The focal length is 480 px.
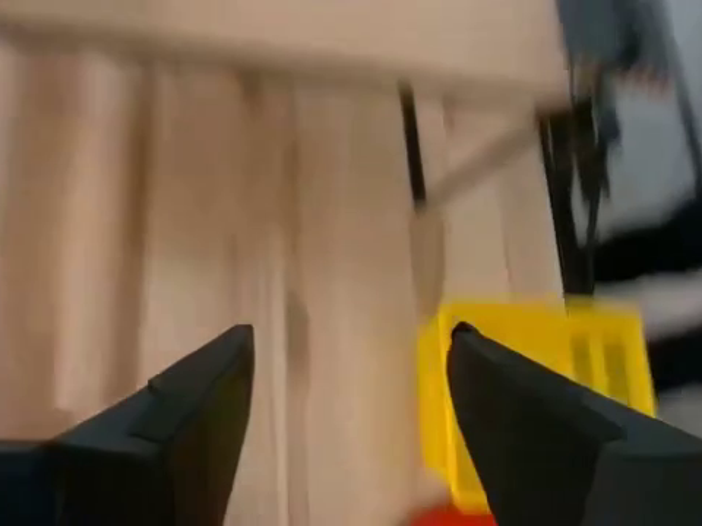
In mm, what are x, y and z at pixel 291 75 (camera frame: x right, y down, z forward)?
(-45, -141, 354)

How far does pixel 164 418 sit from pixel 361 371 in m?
0.262

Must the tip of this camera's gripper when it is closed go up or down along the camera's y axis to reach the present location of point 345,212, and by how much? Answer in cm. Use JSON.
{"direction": "up", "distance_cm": 5.6}

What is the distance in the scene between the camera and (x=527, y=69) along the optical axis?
44.1cm

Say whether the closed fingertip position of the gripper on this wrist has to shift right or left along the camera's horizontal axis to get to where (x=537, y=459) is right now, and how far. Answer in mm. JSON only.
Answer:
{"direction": "right", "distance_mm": 26}

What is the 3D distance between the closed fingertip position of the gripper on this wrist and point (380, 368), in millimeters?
220

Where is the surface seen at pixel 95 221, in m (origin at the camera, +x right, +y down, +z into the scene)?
(-0.156, -0.026, 0.278)

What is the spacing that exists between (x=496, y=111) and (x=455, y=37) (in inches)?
2.97

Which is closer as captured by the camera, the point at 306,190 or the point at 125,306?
the point at 125,306

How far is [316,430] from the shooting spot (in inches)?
11.69

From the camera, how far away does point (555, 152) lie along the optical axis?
43.0 cm

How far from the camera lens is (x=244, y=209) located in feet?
1.033

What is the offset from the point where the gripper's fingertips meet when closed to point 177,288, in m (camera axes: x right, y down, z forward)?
(-0.109, -0.004, 0.177)

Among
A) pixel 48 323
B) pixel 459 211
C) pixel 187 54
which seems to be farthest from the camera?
pixel 459 211

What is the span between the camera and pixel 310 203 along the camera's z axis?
333mm

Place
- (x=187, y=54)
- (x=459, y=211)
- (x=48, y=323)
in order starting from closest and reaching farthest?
1. (x=48, y=323)
2. (x=187, y=54)
3. (x=459, y=211)

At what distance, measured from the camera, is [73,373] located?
0.255m

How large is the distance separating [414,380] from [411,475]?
0.061 metres

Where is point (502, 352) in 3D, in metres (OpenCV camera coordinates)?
(0.028, 0.017, 0.091)

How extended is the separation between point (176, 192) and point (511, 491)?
274 millimetres

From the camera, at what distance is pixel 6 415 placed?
238 mm

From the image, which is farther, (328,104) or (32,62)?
(328,104)

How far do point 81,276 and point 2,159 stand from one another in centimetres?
8.6

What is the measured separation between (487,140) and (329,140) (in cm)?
14.2

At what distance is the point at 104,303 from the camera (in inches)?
10.59

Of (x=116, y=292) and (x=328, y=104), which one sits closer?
(x=116, y=292)

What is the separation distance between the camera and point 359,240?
340mm
